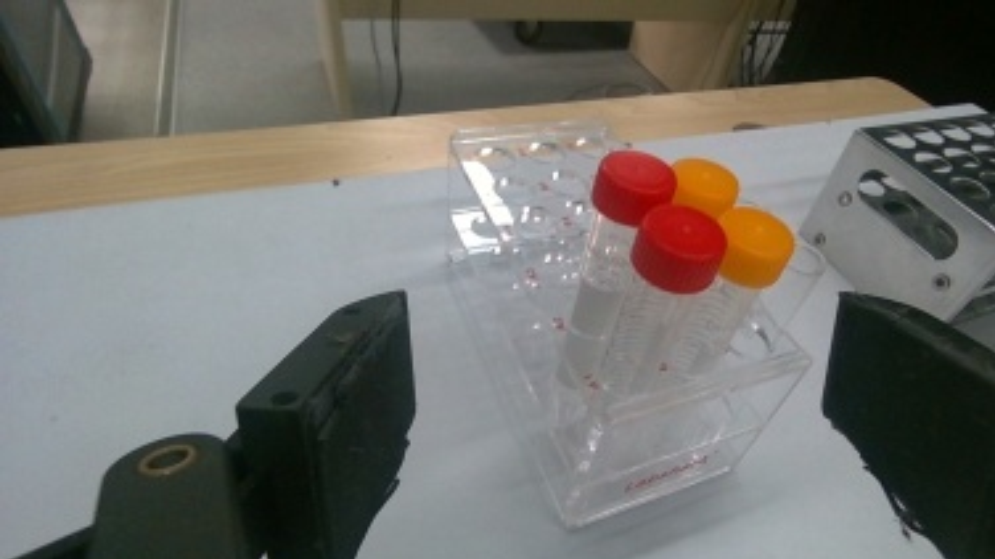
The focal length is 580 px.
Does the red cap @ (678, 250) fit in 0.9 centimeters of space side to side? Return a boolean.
False
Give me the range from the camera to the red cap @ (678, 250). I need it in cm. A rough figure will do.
13 centimeters
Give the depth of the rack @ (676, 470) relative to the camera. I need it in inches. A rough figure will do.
8 inches
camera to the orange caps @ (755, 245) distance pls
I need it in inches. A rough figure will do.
6 inches
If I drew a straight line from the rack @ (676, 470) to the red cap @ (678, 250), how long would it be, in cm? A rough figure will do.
11 centimeters
